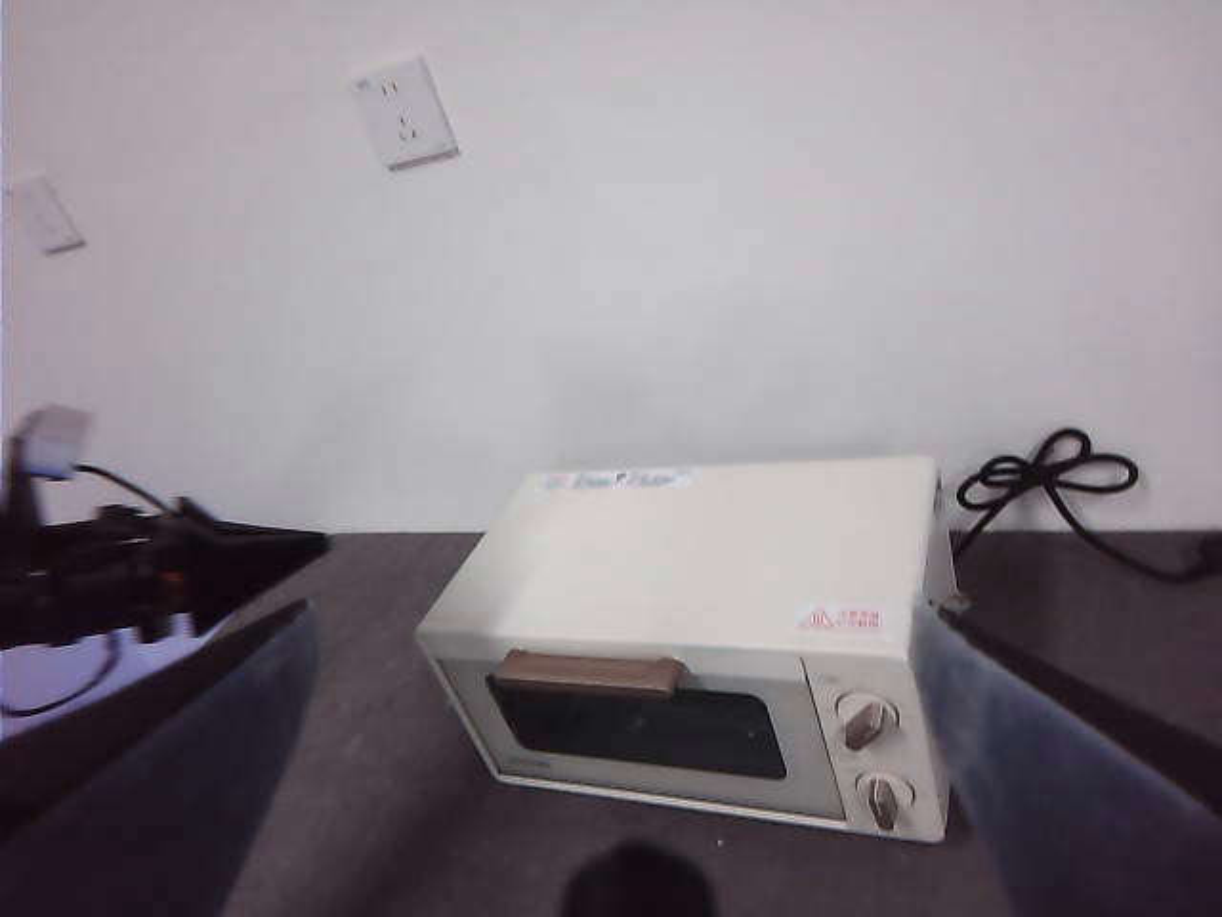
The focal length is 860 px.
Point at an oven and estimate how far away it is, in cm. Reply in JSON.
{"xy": [707, 631], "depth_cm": 55.3}
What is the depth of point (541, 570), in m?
0.666
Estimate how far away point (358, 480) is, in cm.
115.7
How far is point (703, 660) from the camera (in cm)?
55.3
